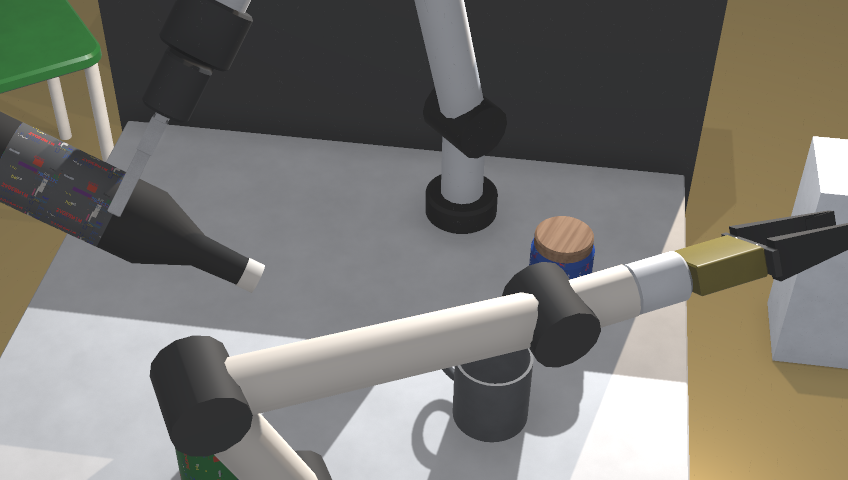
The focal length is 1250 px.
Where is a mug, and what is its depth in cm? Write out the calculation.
Position in the image: (492, 402)
Opposite edges: (453, 409), (529, 391)
Size in the image = sqrt((529 - 453)**2 + (409 - 391)**2) = 78 px
True size ~ 8.1 cm
Distance from the camera = focal length * true size / size in the image = 1250 * 8.1 / 78 = 129.8 cm
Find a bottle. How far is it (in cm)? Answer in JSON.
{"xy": [87, 197], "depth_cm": 114.4}
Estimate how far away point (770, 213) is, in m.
2.825
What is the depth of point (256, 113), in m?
1.613
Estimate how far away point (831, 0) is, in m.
3.520
